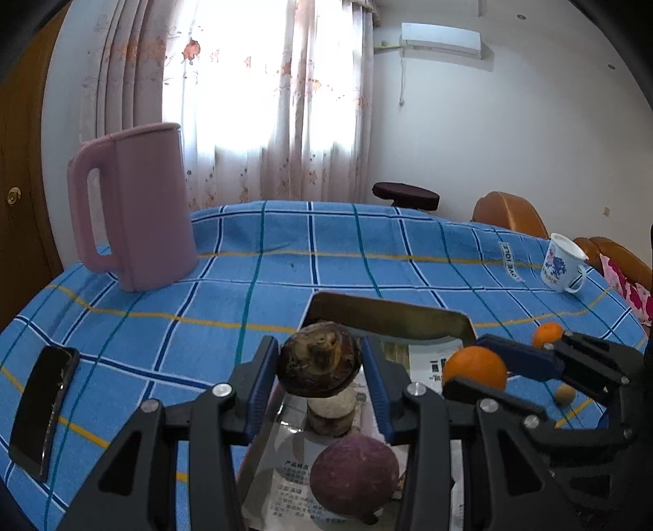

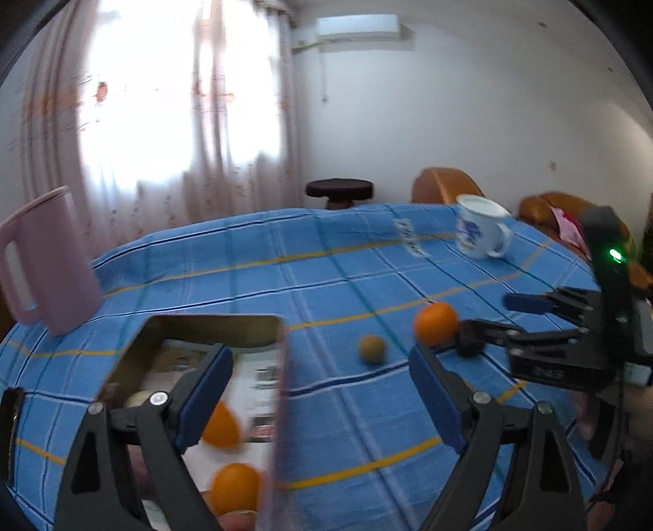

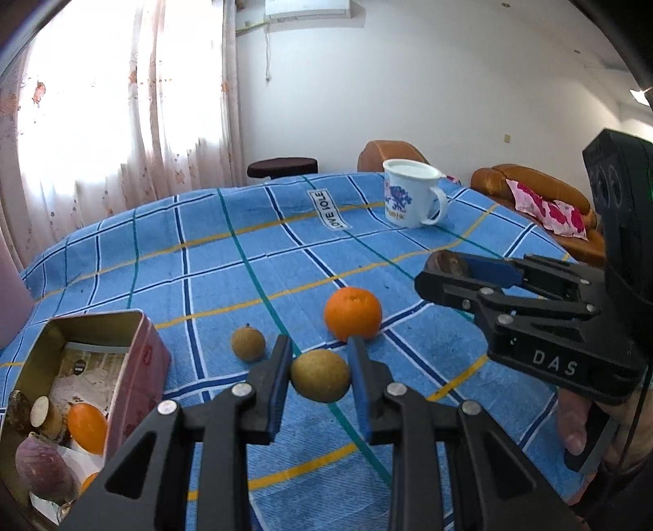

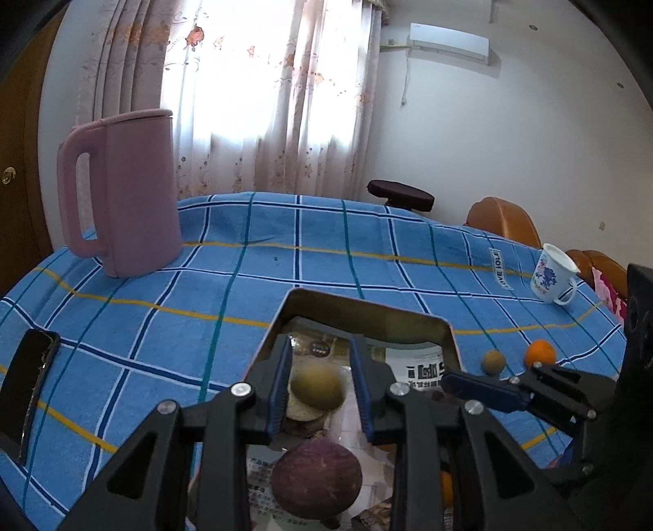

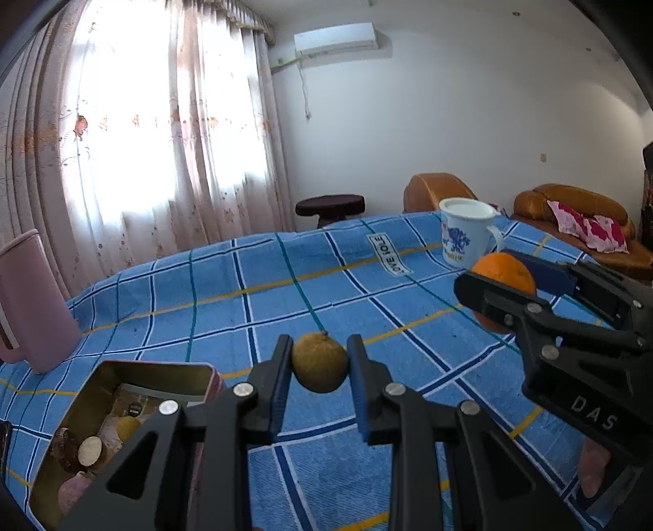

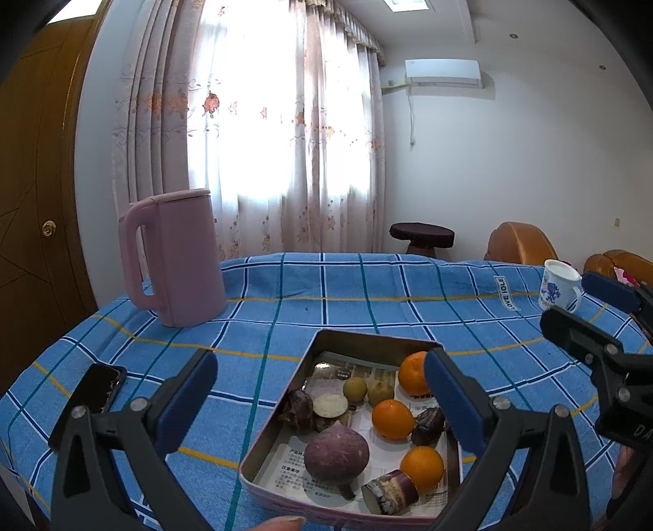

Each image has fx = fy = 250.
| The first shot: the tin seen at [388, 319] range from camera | 9 inches |
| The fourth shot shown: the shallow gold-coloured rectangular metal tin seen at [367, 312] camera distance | 8 inches |
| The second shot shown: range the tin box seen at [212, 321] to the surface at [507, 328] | 10 inches |
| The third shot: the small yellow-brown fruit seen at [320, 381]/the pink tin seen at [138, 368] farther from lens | the pink tin |
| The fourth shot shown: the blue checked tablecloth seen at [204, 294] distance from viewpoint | 10 inches |
